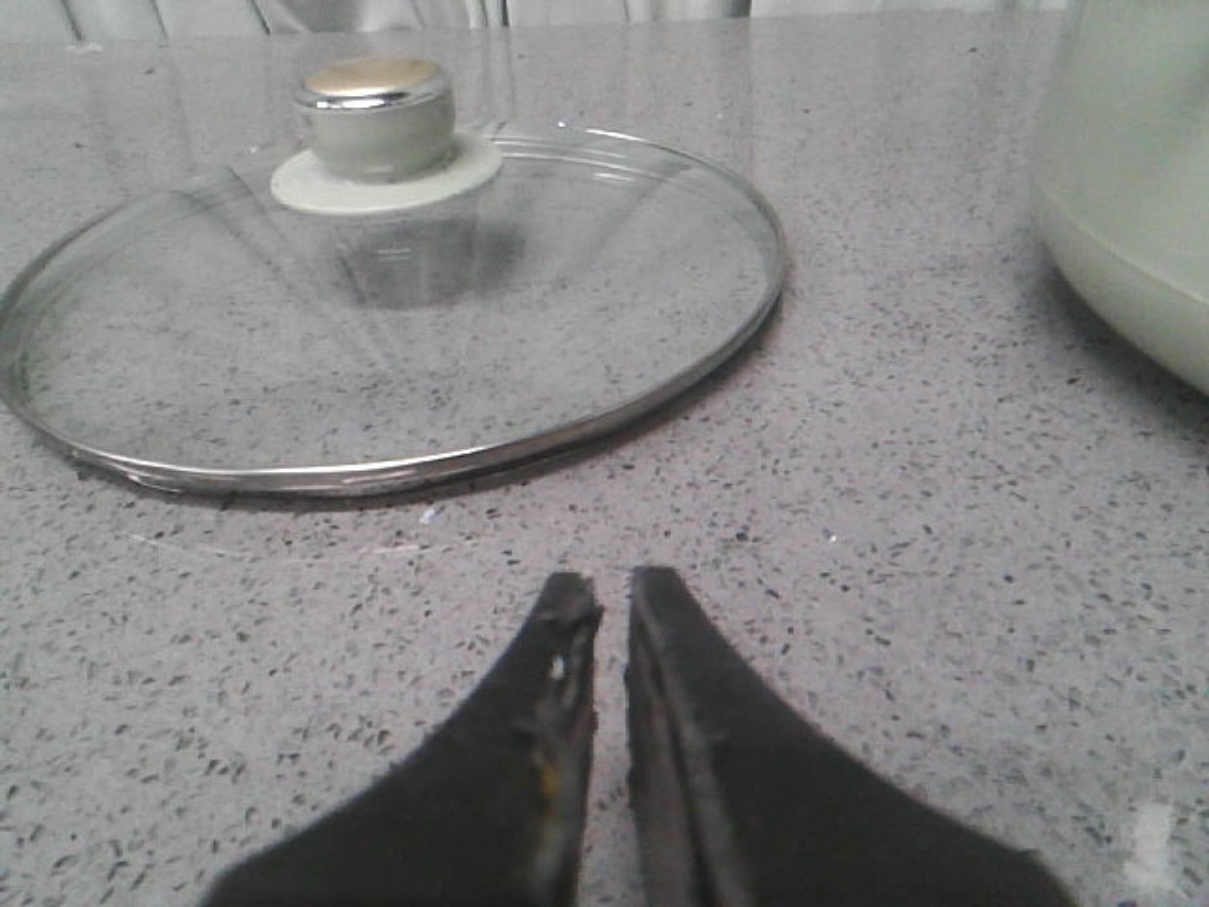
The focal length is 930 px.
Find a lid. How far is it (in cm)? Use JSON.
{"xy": [397, 303], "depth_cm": 29.1}
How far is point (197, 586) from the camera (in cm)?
19.3
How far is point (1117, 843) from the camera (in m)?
0.139
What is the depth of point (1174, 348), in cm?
19.7
